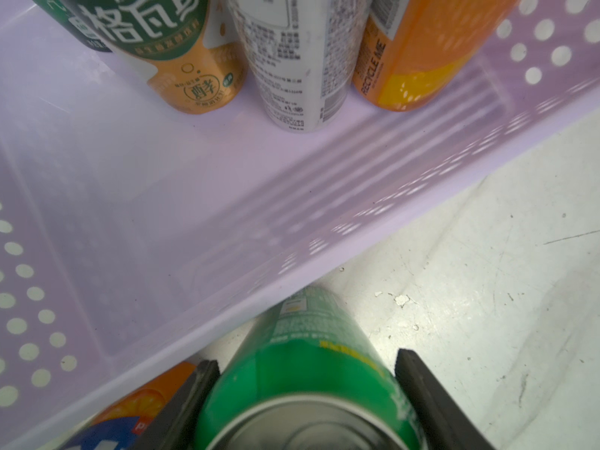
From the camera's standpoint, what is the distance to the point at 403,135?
0.161m

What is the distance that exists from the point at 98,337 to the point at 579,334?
30.6 centimetres

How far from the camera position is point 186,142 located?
0.163 m

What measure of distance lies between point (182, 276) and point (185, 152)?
0.077m

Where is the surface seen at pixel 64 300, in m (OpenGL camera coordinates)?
(-0.152, -0.045, -0.157)

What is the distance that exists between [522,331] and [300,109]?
0.182 meters

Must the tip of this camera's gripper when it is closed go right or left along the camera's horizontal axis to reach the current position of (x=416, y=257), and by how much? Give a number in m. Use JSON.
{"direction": "right", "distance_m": 0.076}

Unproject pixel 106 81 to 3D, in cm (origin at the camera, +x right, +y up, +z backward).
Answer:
(-13.0, 9.0, -16.5)

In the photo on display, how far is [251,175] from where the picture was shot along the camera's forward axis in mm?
162

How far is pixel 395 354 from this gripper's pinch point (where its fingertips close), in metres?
0.095

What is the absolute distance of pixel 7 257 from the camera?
5.53 inches

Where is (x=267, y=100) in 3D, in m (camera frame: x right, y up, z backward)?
(-0.017, 0.062, -0.134)

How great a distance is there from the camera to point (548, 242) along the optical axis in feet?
0.525

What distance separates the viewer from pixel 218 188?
0.534 feet

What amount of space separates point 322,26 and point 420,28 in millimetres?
44

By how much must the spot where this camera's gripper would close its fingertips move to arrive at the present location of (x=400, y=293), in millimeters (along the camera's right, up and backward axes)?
(66, 10, -67)

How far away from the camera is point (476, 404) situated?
16.1cm

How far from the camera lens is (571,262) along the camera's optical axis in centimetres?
16.0

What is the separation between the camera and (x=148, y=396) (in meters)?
0.124

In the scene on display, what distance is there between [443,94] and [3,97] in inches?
11.54

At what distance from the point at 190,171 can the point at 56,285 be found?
111 mm

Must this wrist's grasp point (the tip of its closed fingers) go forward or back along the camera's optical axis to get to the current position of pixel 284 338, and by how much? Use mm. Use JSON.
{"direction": "back", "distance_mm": 23}
